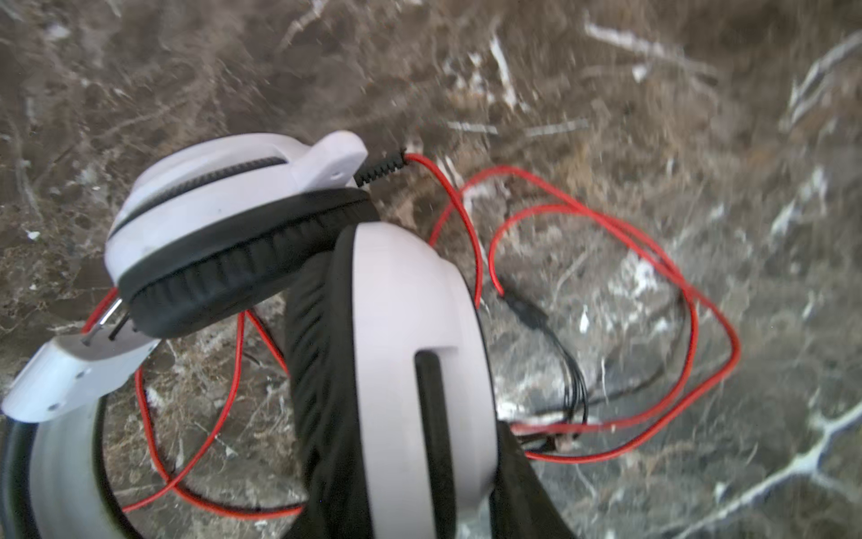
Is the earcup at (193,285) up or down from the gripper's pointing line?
up
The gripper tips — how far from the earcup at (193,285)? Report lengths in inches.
3.4 inches
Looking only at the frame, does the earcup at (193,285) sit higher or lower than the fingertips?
higher
